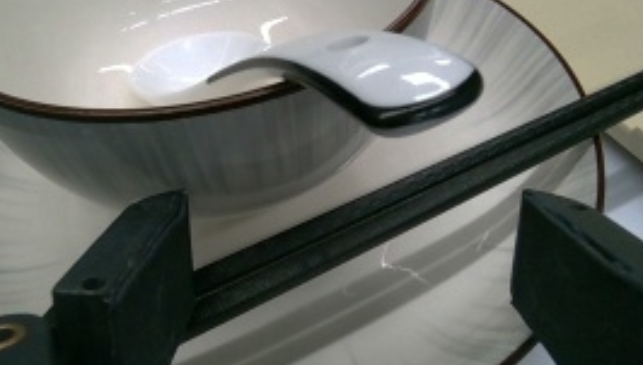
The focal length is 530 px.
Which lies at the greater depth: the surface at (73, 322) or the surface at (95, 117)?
surface at (95, 117)

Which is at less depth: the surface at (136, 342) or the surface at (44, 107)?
surface at (136, 342)

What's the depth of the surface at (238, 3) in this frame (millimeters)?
166

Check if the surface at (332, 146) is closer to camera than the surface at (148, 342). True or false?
false

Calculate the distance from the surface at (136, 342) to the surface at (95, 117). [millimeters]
39

